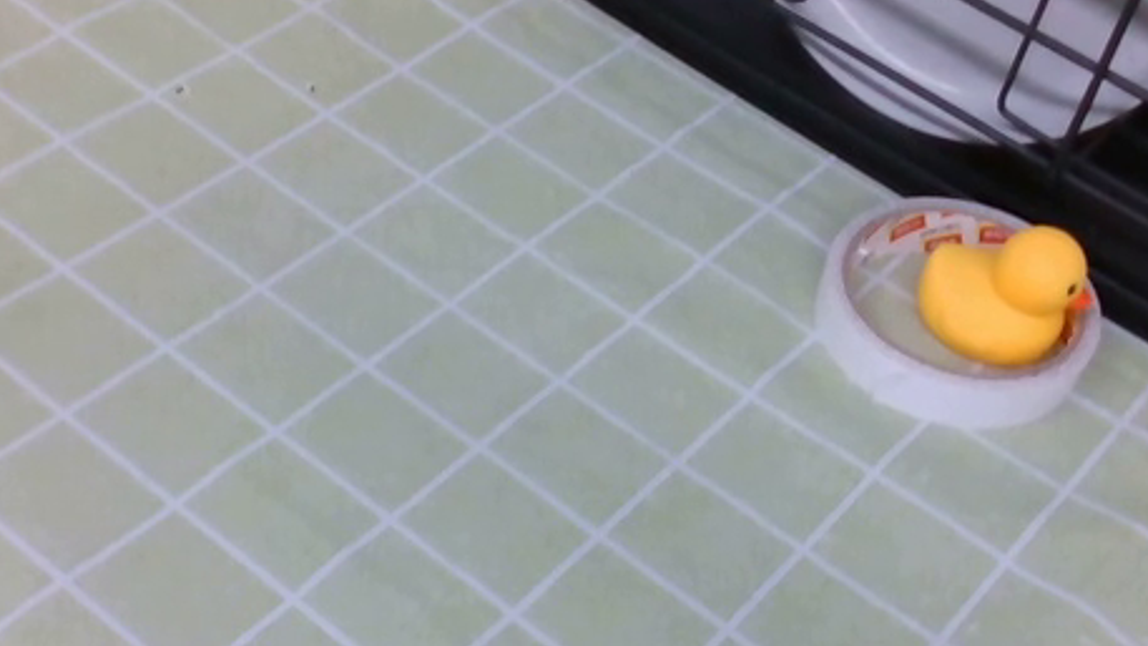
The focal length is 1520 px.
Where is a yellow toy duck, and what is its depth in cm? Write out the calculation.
Pixel: (996, 302)
Endpoints: (995, 247), (1019, 365)
Apparent span = sqrt((1019 - 995)^2 + (365 - 247)^2) = 120 px
Real span ≈ 4.0 cm
Distance from the camera = focal length * real span / apparent span = 1520 * 4.0 / 120 = 50.7 cm
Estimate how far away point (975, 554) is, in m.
0.47
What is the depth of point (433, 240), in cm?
52.0
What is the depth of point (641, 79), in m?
0.58
